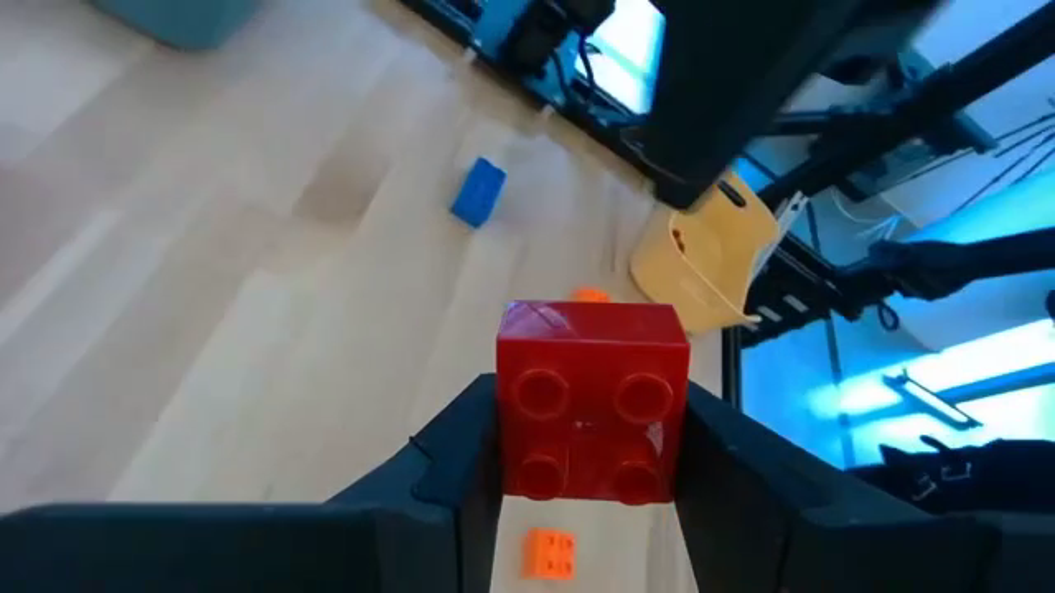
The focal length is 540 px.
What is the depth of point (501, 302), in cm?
48.5
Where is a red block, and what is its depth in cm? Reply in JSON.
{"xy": [590, 354], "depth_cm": 8.6}
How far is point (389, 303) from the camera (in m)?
0.420
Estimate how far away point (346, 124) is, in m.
0.468
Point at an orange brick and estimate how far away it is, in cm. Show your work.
Position in the image: (548, 542)
Edge pixels: (525, 554), (572, 554)
Apparent size = 572 - 525 = 47 px
Physical size ≈ 3.6 cm
Distance = focal length * physical size / apparent size = 540 * 3.6 / 47 = 41.4 cm
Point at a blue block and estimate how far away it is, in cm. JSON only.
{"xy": [478, 196], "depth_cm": 49.8}
